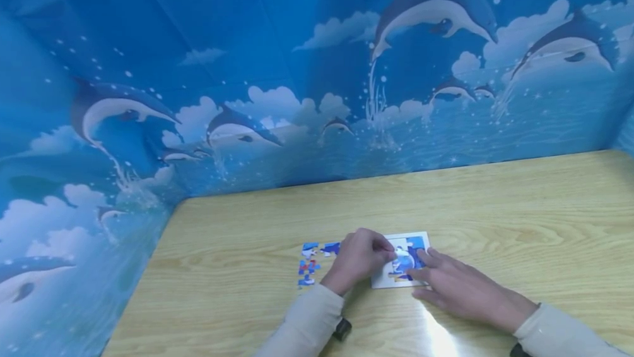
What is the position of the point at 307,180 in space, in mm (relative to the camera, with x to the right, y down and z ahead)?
(-22, 6, 717)

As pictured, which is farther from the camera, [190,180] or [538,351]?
[190,180]

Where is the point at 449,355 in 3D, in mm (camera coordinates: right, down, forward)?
(182, 270, 383)

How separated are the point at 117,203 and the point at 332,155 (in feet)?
1.42

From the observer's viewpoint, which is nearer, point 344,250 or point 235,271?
point 344,250

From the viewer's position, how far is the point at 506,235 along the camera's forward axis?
0.49 metres

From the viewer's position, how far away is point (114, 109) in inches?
22.93

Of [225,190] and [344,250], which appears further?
[225,190]

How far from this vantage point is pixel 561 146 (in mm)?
578

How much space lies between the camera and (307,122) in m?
0.57

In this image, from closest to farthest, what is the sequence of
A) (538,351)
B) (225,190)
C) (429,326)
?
1. (538,351)
2. (429,326)
3. (225,190)

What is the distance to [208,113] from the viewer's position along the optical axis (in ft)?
1.94

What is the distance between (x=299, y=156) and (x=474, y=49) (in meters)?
0.38

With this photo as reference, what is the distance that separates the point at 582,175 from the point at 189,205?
0.86 meters

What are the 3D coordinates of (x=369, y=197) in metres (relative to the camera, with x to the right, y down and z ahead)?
(0.114, 0.046, 0.637)

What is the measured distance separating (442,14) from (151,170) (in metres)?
0.61

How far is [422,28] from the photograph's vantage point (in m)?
0.44

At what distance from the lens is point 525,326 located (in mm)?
304

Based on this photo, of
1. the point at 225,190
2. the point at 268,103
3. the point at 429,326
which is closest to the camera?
the point at 429,326

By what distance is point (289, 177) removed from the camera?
0.71 metres

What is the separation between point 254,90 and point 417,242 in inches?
16.24

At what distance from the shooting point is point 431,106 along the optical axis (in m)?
0.55

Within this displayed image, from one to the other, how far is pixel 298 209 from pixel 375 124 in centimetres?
26.0
